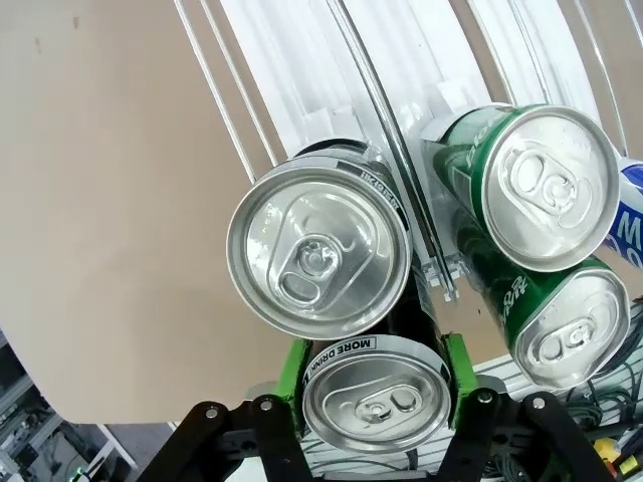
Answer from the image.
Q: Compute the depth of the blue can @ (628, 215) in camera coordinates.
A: 13 cm
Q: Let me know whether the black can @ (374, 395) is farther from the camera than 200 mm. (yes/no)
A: No
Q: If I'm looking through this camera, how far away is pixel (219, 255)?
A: 27 cm
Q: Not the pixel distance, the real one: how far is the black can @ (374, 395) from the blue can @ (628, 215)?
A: 14 cm
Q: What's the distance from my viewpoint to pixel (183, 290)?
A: 29 cm
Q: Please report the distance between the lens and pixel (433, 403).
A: 11 cm
